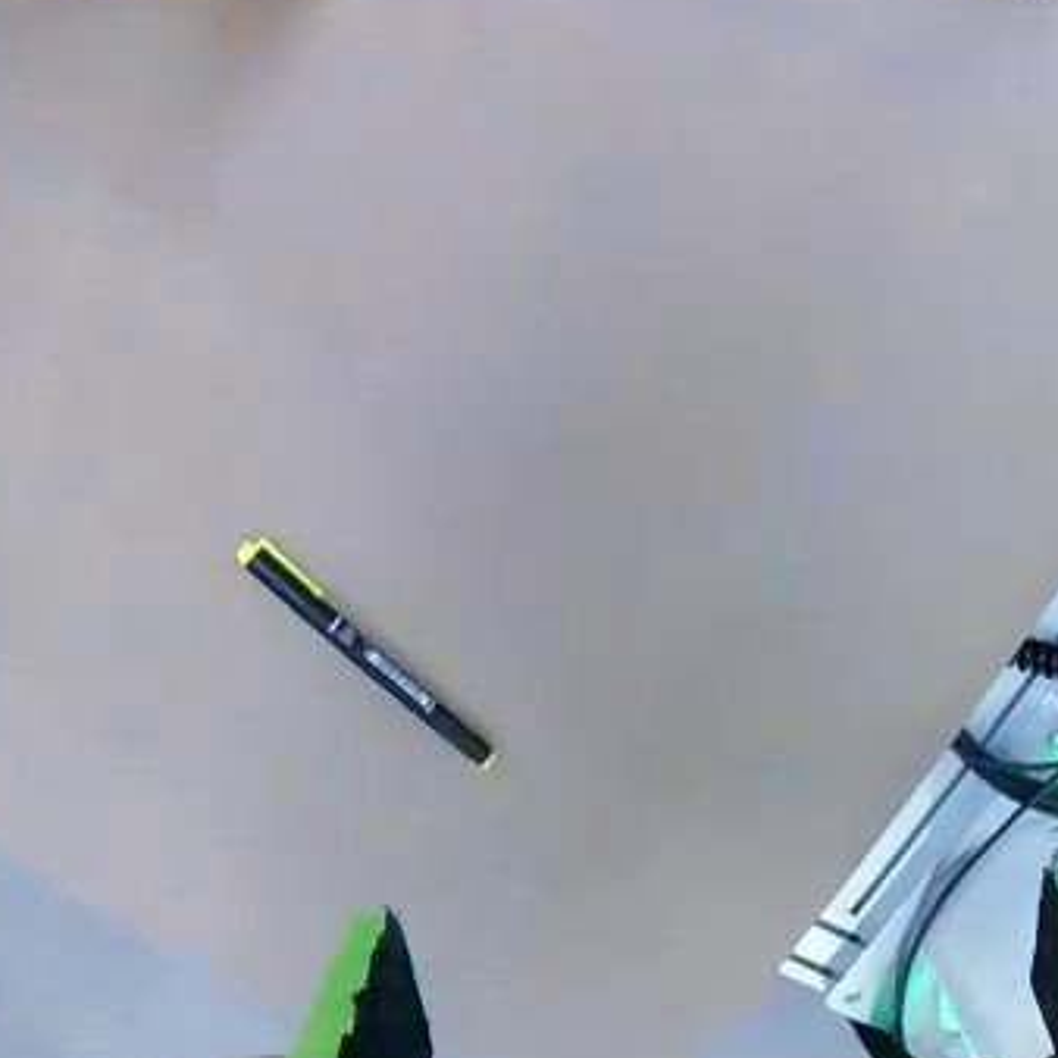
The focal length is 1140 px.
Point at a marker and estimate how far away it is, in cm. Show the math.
Location: (261, 555)
Opposite edges: (244, 543), (490, 761)
Size in the image = sqrt((490 - 244)**2 + (761 - 543)**2) = 329 px
Physical size ~ 13.5 cm
Distance from the camera = focal length * physical size / size in the image = 1140 * 13.5 / 329 = 46.8 cm
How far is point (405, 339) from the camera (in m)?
0.413
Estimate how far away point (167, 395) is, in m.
0.415
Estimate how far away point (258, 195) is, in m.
0.392
